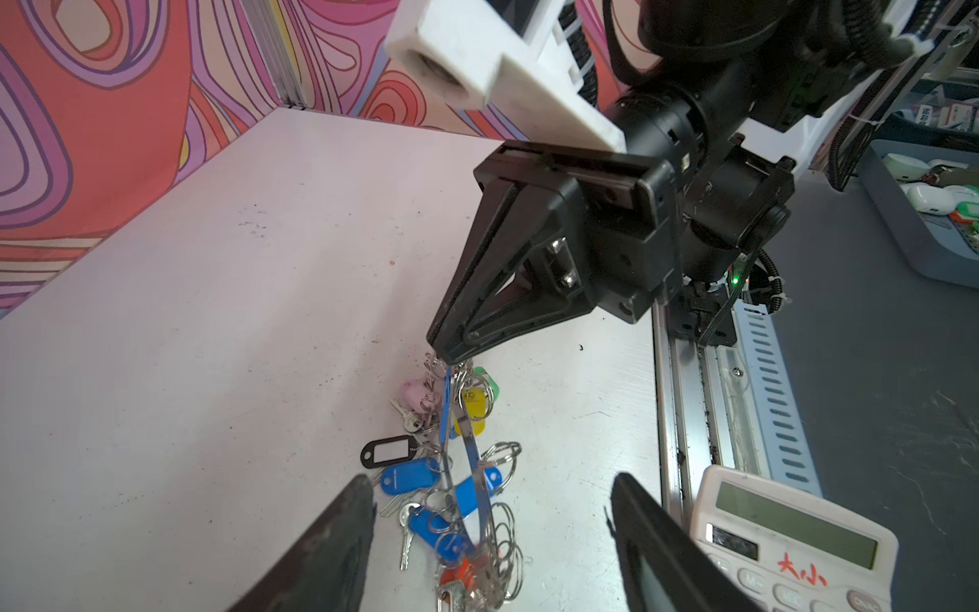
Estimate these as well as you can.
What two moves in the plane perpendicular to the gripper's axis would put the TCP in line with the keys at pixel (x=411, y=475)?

The gripper should go 66 millimeters left and 164 millimeters down.

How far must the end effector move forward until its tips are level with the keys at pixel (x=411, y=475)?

Approx. 136 millimeters.

